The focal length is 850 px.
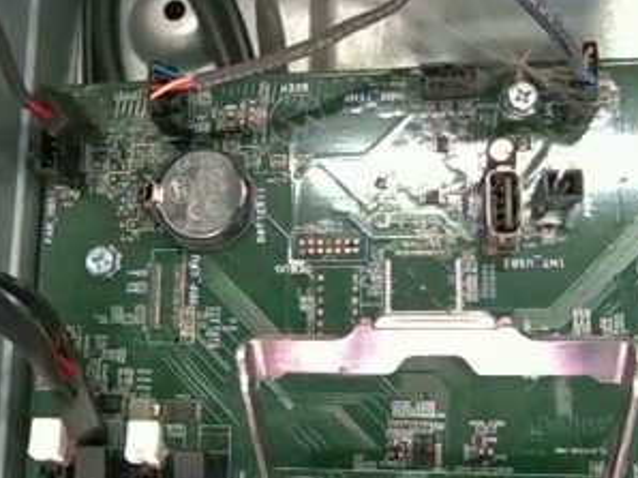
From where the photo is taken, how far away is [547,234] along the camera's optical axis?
0.601 feet

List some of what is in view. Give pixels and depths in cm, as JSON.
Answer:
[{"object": "cpu cover", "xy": [431, 348], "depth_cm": 12.7}]

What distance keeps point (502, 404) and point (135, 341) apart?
81 mm

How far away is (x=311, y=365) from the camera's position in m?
0.131

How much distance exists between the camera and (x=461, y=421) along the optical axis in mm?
177

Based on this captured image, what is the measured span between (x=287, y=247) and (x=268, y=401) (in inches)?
1.35

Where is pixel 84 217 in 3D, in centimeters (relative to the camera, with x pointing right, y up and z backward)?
(-5.4, 0.5, -19.5)

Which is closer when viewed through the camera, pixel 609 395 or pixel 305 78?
pixel 609 395

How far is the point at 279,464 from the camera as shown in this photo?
17.9 cm

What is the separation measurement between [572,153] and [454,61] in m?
0.040

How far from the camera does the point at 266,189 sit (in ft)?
0.630

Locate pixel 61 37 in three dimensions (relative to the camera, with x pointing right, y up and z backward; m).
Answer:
(-0.065, 0.051, -0.214)

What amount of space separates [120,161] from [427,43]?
0.261 ft

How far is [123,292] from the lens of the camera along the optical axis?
0.191 m

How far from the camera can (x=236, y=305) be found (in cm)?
18.7

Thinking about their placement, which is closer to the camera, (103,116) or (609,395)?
(609,395)

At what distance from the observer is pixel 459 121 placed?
19.1 cm
